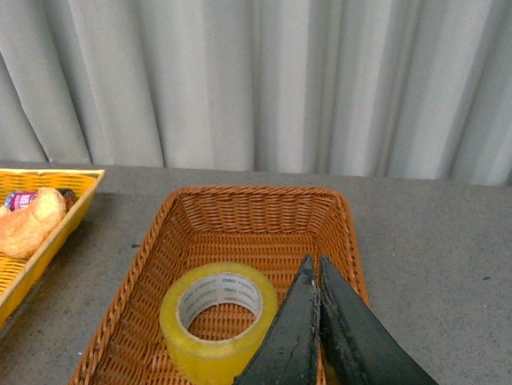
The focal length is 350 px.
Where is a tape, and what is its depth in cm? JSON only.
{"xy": [208, 363], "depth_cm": 29.3}
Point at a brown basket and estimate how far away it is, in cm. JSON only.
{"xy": [260, 227], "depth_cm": 49.8}
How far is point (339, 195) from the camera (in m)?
0.477
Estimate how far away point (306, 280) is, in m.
0.086
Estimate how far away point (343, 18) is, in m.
0.549
